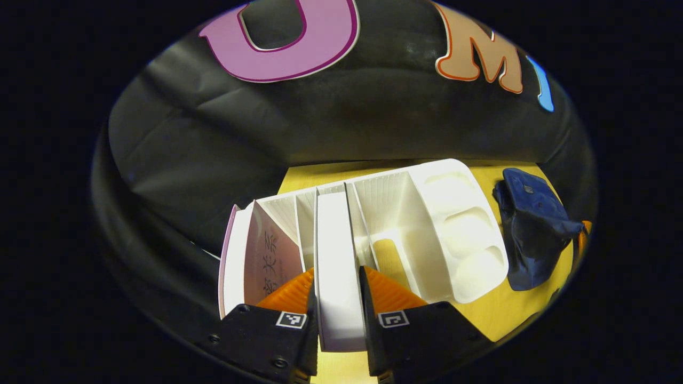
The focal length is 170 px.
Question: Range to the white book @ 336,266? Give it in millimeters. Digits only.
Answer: 115

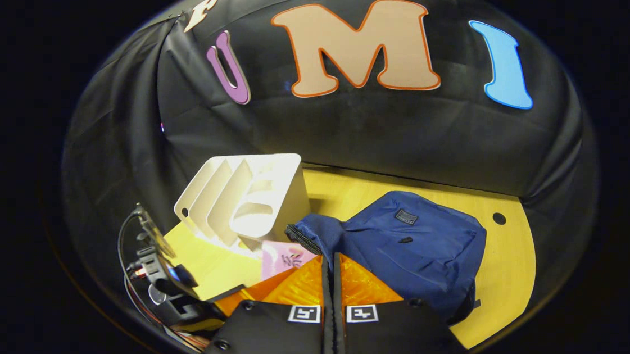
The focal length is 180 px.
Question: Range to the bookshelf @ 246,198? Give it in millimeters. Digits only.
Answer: 371

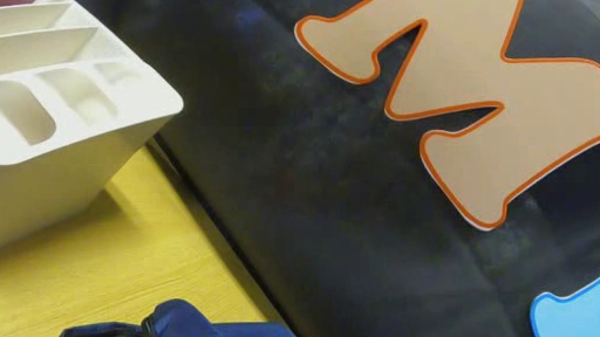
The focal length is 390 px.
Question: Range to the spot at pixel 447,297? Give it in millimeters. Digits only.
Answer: 448

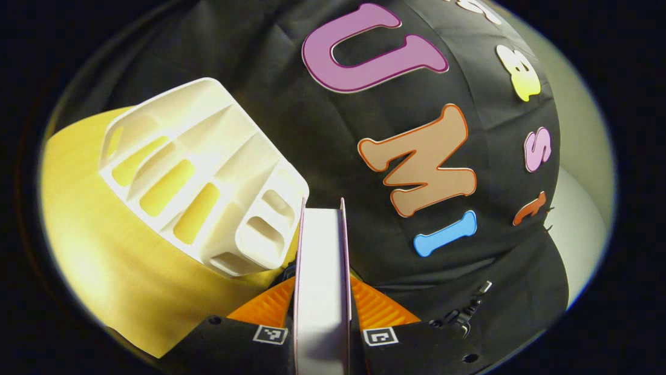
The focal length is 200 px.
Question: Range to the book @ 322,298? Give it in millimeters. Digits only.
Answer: 94

